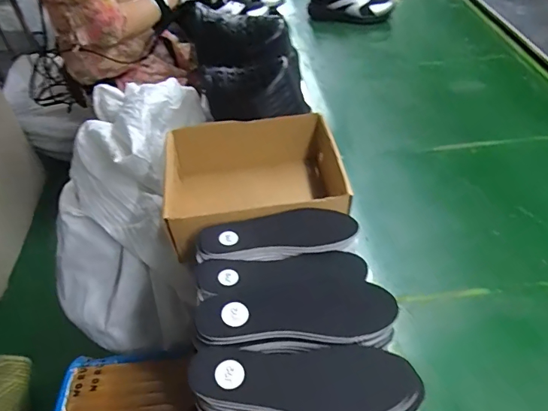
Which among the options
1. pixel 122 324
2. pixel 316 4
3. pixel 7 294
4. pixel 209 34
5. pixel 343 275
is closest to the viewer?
pixel 343 275

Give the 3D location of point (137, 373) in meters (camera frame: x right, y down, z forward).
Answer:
(-0.251, 0.310, 0.781)

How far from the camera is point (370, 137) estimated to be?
0.883 metres

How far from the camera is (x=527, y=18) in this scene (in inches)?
46.15

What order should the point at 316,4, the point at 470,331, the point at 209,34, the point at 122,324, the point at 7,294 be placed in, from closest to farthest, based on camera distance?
the point at 470,331
the point at 122,324
the point at 209,34
the point at 316,4
the point at 7,294

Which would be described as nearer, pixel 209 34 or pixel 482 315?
pixel 482 315

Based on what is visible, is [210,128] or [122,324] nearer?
[210,128]

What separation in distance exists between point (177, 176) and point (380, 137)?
41.6 cm

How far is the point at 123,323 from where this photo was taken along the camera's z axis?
85.2 centimetres

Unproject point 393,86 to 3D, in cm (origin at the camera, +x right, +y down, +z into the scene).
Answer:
(27.8, -27.6, 103.0)

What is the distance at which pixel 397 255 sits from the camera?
2.192 feet

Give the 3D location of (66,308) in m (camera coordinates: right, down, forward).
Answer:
(-0.430, 0.214, 0.881)

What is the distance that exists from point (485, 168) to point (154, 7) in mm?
798

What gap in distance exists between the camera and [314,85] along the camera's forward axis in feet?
3.482

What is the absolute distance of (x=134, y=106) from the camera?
78.7 cm

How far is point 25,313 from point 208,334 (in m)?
1.255

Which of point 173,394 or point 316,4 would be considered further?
point 316,4

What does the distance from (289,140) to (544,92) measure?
58.9 cm

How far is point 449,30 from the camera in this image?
1.246 meters

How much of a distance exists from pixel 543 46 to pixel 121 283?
1.165 m

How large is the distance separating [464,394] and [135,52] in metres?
1.122

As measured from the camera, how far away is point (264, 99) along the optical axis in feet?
2.468

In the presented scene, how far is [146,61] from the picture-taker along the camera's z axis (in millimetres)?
1195
